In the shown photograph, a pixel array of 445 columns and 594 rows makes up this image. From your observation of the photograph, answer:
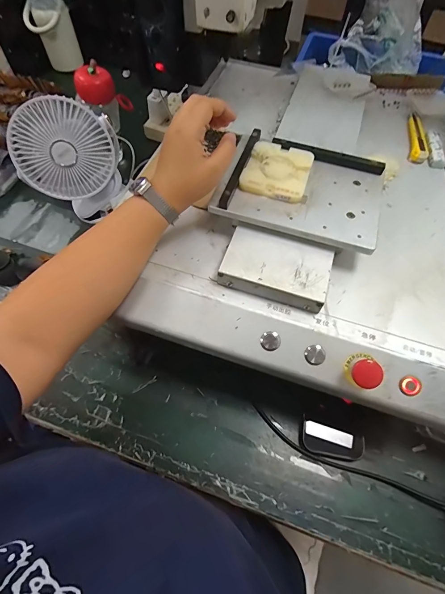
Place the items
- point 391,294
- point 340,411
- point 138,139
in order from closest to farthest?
point 391,294 → point 340,411 → point 138,139

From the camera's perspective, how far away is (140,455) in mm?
408

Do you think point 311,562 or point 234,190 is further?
point 311,562

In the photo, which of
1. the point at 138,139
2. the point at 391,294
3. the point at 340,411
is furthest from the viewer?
the point at 138,139

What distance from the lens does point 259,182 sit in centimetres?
38.6

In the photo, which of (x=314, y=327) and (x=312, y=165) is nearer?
(x=314, y=327)

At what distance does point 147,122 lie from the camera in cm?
71.1

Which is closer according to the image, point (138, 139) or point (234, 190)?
point (234, 190)

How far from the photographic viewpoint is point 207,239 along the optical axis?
0.40 meters

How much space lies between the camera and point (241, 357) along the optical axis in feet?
1.17

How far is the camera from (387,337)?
0.34 meters

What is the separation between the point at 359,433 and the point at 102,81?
2.329 feet

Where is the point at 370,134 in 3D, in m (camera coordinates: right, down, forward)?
(0.229, -0.252, 0.495)

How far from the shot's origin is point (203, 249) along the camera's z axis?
393mm

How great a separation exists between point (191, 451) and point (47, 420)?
19.7cm

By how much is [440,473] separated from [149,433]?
0.38m

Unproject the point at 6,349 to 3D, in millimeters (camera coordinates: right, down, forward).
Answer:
(-190, 46, 281)

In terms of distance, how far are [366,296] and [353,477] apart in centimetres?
23.2

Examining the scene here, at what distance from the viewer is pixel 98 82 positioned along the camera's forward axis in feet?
1.84

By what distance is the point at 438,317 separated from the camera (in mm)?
356

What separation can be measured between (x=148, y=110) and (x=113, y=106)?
0.10 meters

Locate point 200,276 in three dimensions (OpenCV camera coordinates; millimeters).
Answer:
(-26, -24, 377)

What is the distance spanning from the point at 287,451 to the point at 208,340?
19.0cm
